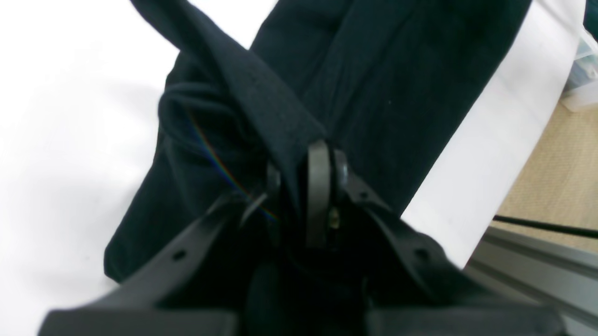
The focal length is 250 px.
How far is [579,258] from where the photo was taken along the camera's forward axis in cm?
18.8

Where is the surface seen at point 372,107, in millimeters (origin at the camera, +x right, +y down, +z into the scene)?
(50, -47, 186)

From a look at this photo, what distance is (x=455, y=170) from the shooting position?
0.20m

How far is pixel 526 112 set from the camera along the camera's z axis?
0.684 feet

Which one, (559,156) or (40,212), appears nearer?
(40,212)

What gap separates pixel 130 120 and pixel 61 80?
53mm

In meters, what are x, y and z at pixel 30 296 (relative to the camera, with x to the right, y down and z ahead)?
(-0.189, 0.086, 0.170)

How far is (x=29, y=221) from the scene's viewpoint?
16.9 cm

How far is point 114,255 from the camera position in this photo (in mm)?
169

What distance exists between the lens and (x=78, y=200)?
0.557ft

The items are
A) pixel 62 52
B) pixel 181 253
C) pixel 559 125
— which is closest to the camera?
pixel 181 253

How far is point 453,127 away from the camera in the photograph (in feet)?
0.65

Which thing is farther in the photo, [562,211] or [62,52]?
[562,211]

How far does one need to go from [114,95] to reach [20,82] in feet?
0.21

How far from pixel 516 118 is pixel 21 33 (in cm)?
37.2

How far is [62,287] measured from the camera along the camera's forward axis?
170mm

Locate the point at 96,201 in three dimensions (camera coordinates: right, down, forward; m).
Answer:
(-0.140, 0.021, 0.170)

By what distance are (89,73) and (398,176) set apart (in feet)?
0.75

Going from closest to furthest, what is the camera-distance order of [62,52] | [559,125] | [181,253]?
[181,253] < [62,52] < [559,125]

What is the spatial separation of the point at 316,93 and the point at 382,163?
0.232 ft

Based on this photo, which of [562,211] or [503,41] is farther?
[562,211]

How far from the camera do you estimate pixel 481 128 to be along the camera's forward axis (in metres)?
0.20

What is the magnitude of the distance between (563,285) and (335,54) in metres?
0.24
